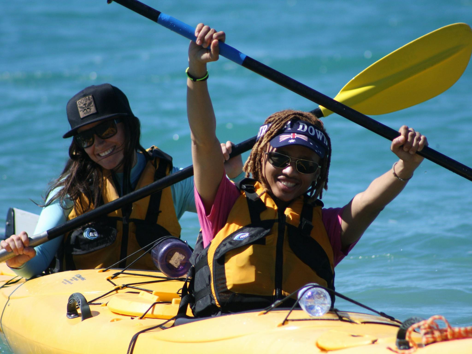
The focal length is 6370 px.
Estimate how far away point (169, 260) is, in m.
16.29
